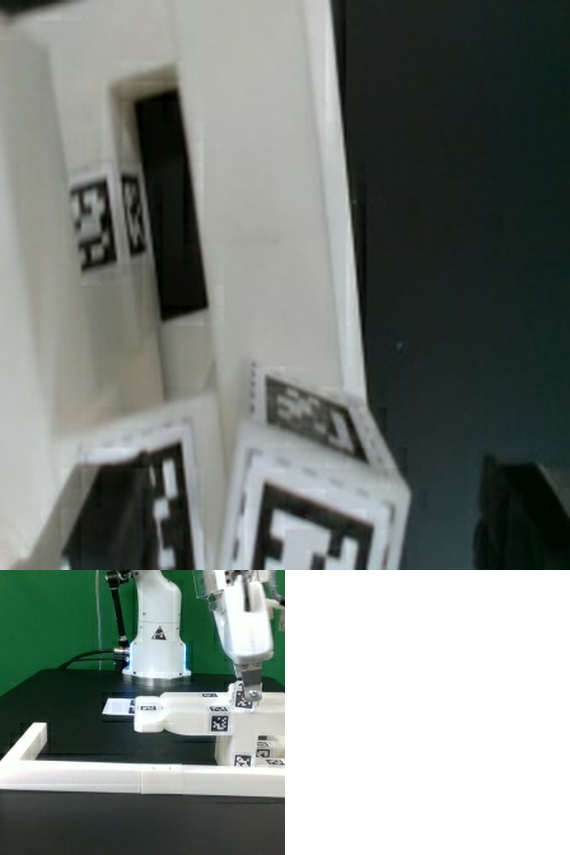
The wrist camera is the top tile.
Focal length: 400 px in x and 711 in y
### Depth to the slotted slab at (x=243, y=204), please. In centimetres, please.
roughly 9.6 centimetres

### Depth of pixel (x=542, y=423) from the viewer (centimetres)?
roughly 20.9 centimetres

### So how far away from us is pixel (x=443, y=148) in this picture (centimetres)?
roughly 19.8 centimetres

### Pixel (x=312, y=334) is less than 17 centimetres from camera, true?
yes

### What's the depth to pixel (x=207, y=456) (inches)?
roughly 4.0 inches

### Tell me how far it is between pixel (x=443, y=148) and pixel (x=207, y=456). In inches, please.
roughly 5.9 inches

